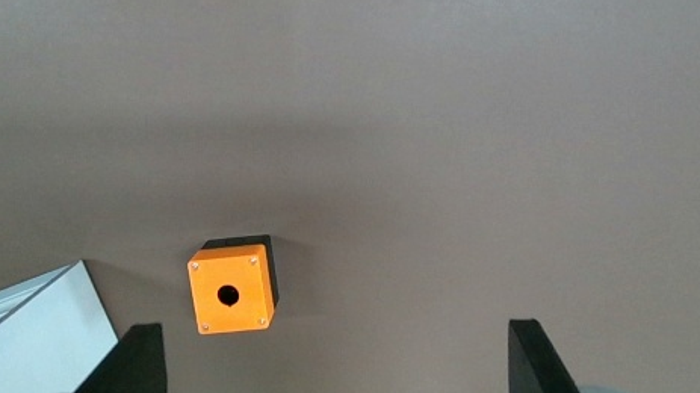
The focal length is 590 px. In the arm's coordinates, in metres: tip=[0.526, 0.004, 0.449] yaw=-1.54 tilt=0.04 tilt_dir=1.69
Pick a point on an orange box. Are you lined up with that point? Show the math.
Orange box: at (232, 272)
Going straight down, the gripper lands at: (380, 121)
Gap right in the image: about -0.148 m
Gap up in the image: about -0.143 m
Image right, in the arm's axes = (cos(yaw), sin(yaw)) = (cos(-1.54), sin(-1.54)) = (0.031, -1.000)
Image up, in the arm's axes = (-sin(yaw), cos(yaw)) = (1.000, 0.031)
Move = gap right * image right + gap up * image up = -0.148 * (0.031, -1.000) + (-0.143) * (1.000, 0.031) = (-0.148, 0.144) m
New position = tip + move = (0.526, 0.004) + (-0.148, 0.144) = (0.378, 0.148) m
Distance to move = sqrt((-0.148)^2 + 0.144^2) = 0.206 m
Lined up (within 0.02 m)? 0.206 >= 0.02, so no
